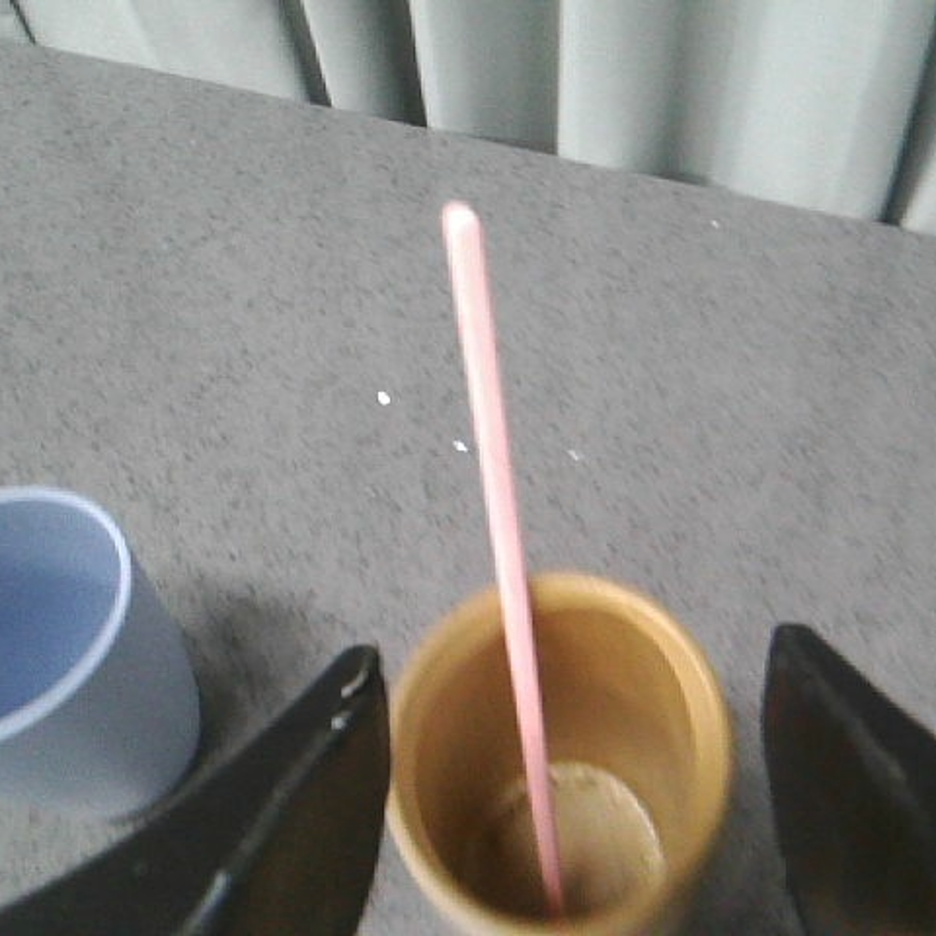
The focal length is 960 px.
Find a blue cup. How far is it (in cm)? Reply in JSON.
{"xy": [75, 693], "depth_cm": 25.3}
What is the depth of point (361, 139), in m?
0.567
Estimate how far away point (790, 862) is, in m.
0.105
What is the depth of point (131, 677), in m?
0.274
